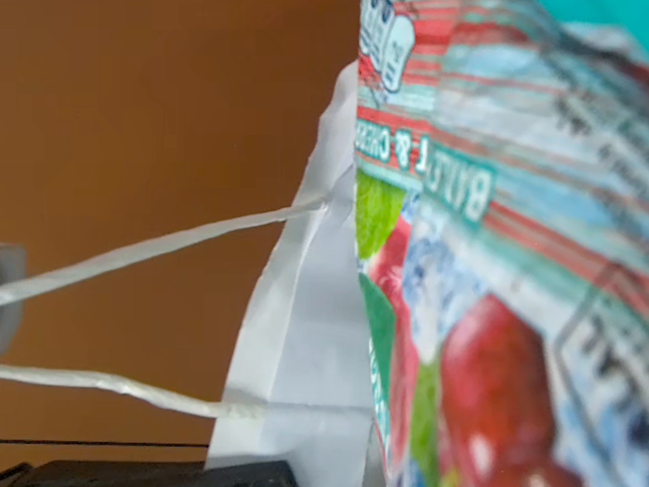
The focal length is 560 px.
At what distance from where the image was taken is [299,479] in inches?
7.88

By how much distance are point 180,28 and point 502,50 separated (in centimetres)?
54.1

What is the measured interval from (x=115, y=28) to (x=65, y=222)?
16.1 cm

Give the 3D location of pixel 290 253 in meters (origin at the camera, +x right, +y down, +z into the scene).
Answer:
(-0.008, 0.003, 0.190)

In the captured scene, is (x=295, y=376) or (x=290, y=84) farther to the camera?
(x=290, y=84)

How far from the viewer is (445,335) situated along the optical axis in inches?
2.67

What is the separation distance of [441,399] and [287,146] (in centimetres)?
56.3

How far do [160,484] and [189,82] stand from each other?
1.433 ft

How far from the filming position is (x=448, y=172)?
2.69 inches

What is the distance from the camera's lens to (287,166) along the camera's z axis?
62.1 cm

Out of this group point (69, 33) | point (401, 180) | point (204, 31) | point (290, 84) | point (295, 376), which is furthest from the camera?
point (290, 84)

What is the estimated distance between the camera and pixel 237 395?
0.197m

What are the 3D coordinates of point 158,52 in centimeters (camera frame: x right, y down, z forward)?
(-14.1, -16.4, 55.4)

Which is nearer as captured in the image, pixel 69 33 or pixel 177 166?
pixel 69 33

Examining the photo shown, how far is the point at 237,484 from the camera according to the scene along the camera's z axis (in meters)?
0.191

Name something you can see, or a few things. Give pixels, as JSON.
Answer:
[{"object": "cord", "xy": [45, 283]}]

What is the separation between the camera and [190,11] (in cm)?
55.8

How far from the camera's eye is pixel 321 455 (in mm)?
201
